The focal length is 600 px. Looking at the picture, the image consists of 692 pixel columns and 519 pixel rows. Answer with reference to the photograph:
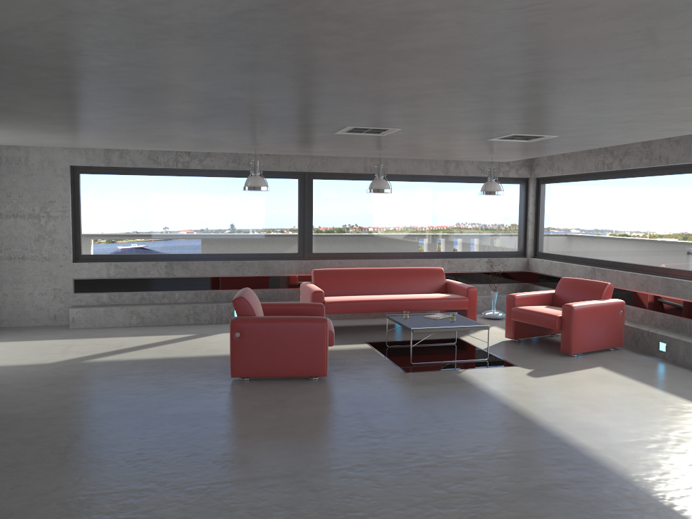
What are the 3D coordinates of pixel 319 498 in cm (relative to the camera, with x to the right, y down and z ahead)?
(-17, 151, 378)

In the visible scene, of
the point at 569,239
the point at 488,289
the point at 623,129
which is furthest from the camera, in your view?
the point at 488,289

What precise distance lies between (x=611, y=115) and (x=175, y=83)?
3.58 meters

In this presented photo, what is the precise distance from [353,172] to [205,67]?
6841 mm

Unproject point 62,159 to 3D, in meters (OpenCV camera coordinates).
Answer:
(-4.31, -1.52, 9.12)

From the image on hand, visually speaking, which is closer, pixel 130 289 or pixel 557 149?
pixel 557 149

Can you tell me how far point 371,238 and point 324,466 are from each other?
663 cm

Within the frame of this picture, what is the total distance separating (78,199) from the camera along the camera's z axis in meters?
9.30

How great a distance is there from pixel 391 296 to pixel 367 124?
389 cm

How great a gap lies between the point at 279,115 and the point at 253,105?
1.72 feet

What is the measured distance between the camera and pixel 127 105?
15.9 ft

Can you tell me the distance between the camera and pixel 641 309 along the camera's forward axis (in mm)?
8419

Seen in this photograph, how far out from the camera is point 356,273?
9.60 meters

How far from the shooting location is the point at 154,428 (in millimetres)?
4955

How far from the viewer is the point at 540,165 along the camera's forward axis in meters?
10.8

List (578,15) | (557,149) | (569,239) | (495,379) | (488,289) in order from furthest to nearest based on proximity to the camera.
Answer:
(488,289) → (569,239) → (557,149) → (495,379) → (578,15)

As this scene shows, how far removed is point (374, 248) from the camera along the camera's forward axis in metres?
10.6

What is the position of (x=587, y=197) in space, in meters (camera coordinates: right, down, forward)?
(3.96, -1.01, 9.82)

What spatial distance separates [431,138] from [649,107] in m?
2.58

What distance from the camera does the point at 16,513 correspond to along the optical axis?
3555 mm

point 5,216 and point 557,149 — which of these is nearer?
point 557,149

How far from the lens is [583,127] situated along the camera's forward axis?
580cm
